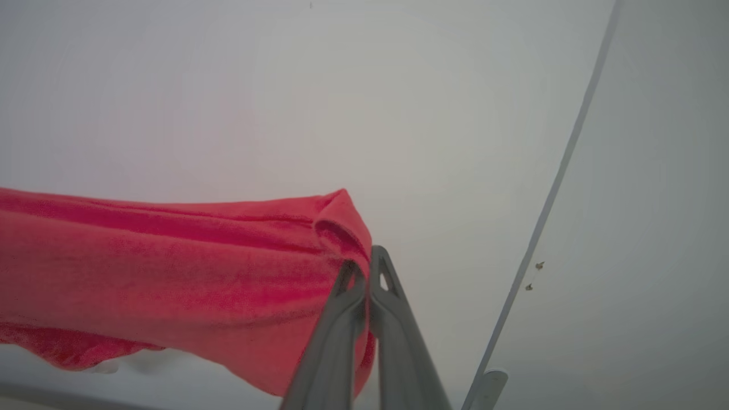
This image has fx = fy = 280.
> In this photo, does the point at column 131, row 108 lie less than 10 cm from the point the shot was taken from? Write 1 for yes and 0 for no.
0
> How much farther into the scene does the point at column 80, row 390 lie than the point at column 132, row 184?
About 11.5 cm.
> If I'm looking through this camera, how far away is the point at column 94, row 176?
About 25.3 cm.
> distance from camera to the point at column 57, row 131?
About 24.6 cm.
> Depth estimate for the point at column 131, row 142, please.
About 25.3 cm.
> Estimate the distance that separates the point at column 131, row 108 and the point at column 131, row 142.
About 3.0 cm.
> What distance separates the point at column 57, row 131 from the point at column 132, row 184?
About 7.9 cm.
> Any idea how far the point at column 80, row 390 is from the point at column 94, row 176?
About 35.5 cm.
